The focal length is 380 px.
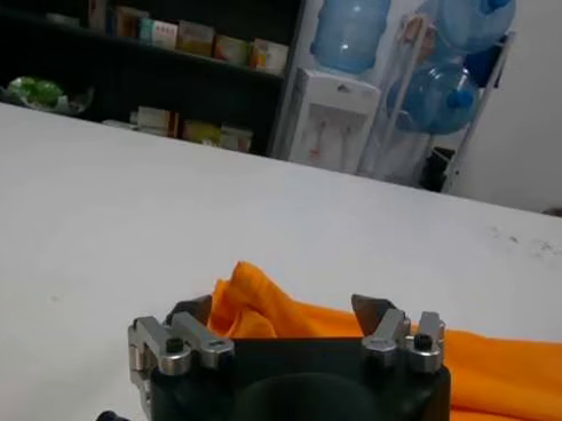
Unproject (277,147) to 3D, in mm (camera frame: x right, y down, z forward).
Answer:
(-19, -294, 1754)

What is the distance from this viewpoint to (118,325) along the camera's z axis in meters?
0.247

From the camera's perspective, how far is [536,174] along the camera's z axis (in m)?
2.072

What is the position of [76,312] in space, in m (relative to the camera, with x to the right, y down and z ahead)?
(-0.139, 0.069, 0.248)

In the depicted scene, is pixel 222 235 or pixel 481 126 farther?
pixel 481 126

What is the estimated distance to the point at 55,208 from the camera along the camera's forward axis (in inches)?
14.01

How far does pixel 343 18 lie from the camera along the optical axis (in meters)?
1.407

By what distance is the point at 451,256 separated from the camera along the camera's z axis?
463 millimetres

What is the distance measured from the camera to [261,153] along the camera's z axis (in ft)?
6.021

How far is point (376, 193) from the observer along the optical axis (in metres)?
0.614

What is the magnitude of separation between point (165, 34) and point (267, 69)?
18.19 inches

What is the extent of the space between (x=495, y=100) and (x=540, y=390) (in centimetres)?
194.0

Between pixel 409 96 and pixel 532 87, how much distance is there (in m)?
0.806

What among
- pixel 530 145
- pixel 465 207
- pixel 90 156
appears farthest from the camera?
pixel 530 145

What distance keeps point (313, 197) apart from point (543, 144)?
2.003 meters

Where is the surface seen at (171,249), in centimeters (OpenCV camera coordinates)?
(-10.1, 3.6, 34.0)

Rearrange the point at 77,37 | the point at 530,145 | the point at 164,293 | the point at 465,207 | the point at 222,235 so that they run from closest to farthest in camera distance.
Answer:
the point at 164,293
the point at 222,235
the point at 465,207
the point at 77,37
the point at 530,145

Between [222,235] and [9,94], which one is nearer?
[222,235]

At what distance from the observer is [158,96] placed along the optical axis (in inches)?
67.46

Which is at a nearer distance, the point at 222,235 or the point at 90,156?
the point at 222,235

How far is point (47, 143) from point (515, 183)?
2257mm

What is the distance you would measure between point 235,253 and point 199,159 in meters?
0.250

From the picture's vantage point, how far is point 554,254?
551 mm
